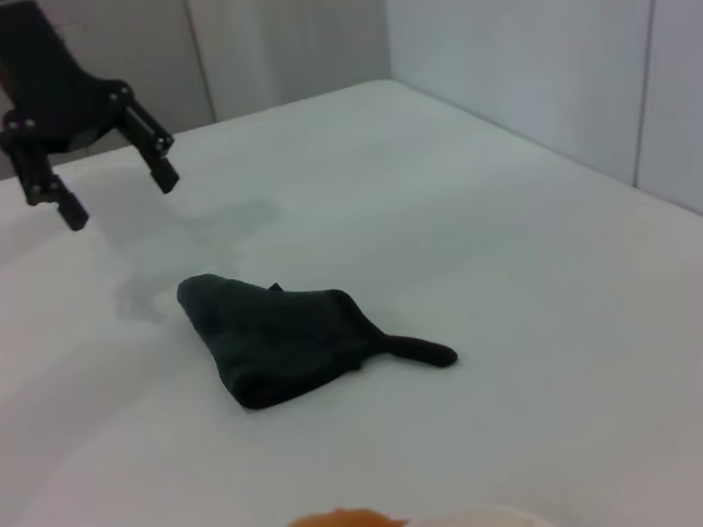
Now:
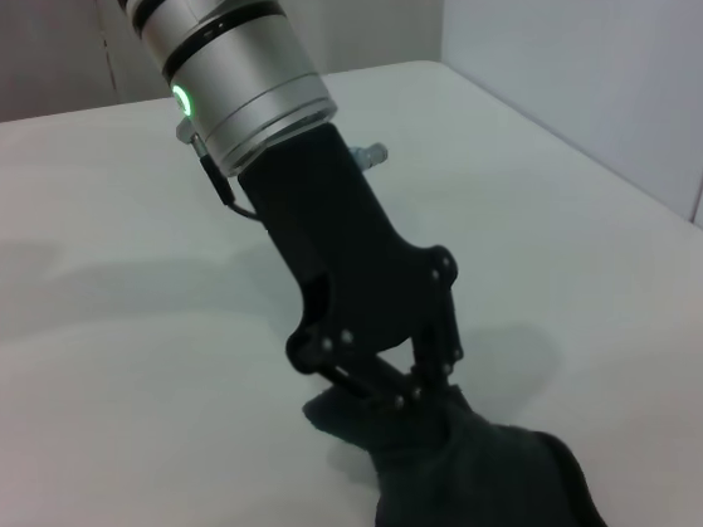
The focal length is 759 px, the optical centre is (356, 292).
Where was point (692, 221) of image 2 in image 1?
[633, 186]
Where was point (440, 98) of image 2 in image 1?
[393, 110]
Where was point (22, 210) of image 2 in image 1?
[21, 257]
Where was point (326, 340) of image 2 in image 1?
moved
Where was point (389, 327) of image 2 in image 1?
moved
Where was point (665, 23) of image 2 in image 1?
[580, 12]
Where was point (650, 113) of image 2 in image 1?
[580, 95]
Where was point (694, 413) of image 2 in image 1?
[648, 342]
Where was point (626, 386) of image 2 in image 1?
[587, 329]
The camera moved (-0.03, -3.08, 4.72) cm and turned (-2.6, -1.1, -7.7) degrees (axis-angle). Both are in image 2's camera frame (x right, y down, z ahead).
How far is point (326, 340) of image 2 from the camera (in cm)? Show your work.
In image 1: it moved, so can't triangulate
Depth by eye ≈ 28.4 cm
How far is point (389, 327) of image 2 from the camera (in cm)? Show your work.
In image 1: it moved, so can't triangulate
Depth by eye ≈ 29.2 cm
